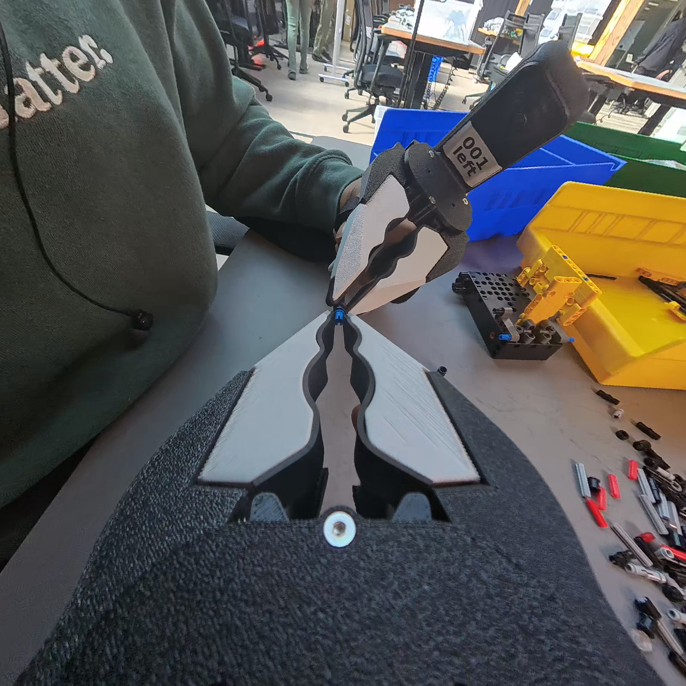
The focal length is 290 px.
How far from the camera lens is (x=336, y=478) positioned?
0.616 ft

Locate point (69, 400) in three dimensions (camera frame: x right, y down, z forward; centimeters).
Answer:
(-15.8, 3.3, 16.6)

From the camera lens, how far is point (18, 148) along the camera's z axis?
12.5 cm

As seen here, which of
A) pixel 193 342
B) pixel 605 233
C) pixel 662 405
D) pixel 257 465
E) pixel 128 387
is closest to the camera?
pixel 257 465

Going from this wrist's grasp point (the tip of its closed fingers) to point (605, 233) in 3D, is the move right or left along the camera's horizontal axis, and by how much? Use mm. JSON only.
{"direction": "right", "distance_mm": 326}

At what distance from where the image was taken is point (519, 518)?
0.187ft

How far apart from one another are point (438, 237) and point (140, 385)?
230 mm

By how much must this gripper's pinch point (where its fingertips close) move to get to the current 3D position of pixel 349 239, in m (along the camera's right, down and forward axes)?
(0.004, -0.044, 0.010)

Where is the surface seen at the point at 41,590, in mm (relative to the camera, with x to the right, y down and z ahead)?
(-144, 118, 138)

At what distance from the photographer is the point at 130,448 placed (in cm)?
18.3

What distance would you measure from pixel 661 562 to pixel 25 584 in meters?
0.353

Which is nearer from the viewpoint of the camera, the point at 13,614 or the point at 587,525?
the point at 13,614

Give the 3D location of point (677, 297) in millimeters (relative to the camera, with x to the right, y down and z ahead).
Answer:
(420, -57, 361)

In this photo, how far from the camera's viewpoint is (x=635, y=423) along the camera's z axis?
0.814 feet

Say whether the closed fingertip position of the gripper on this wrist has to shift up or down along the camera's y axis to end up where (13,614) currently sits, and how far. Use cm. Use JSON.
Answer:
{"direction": "down", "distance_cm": 13.9}

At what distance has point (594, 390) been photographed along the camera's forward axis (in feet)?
0.873

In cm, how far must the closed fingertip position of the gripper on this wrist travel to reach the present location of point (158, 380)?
15.7

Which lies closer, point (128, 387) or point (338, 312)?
point (338, 312)

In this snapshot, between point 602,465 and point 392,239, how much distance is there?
0.236m

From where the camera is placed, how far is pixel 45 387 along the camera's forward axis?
0.160 m

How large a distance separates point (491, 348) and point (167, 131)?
1.007 feet

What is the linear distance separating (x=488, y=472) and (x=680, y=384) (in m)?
0.341

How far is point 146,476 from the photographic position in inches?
2.55

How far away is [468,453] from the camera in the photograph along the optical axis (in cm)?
6.9

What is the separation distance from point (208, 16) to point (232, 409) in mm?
355

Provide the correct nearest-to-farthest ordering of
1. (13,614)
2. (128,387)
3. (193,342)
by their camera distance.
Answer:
(13,614)
(128,387)
(193,342)

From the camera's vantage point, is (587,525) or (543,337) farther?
(543,337)
